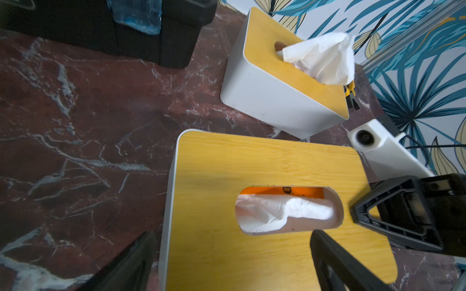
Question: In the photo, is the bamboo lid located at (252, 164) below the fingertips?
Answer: No.

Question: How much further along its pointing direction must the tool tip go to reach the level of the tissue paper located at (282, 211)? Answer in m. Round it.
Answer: Around 0.04 meters to go.

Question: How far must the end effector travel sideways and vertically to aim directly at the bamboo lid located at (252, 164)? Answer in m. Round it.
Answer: Correction is 0.02 meters right and 0.01 meters up.

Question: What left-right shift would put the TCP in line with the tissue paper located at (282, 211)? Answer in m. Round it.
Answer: Maybe 0.04 meters right.

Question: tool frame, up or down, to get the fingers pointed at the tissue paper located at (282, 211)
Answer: It's down.

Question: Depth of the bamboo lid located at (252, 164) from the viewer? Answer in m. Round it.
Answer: 0.15 meters or so.

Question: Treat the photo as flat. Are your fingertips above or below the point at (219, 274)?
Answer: The fingertips appear above the point at (219, 274) in the photo.

